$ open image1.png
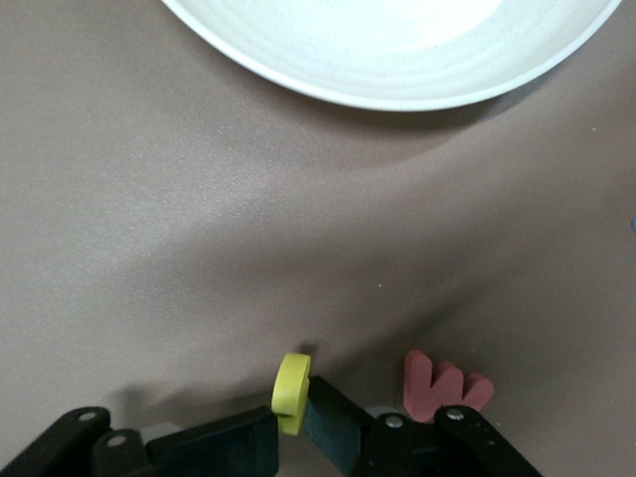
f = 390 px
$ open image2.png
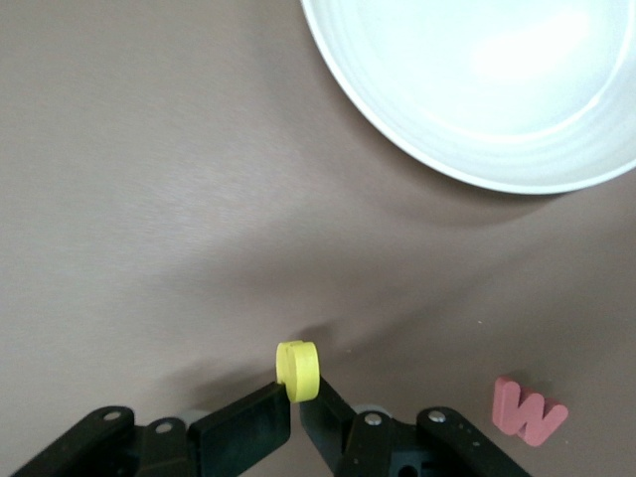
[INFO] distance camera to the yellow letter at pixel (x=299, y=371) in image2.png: 14cm.
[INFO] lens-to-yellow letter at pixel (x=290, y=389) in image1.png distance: 13cm.
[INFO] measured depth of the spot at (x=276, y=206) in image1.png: 15cm.
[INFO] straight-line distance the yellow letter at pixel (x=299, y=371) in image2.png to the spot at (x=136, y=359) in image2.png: 8cm.
